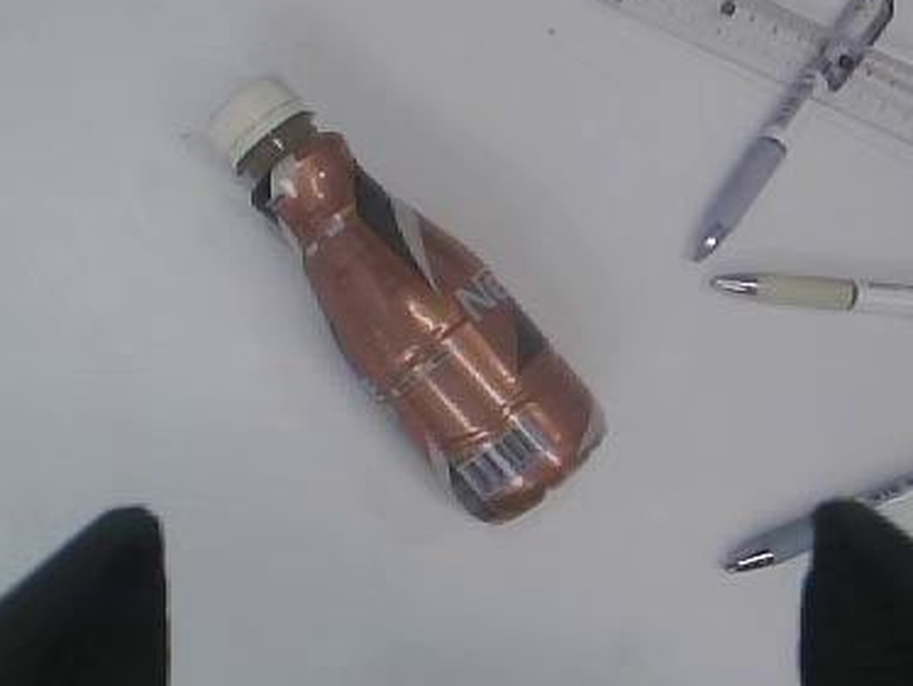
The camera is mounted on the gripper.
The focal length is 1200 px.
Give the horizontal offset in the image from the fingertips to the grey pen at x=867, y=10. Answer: It's 0.153 metres right.
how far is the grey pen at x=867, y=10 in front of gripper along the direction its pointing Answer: 0.378 metres in the pointing direction.
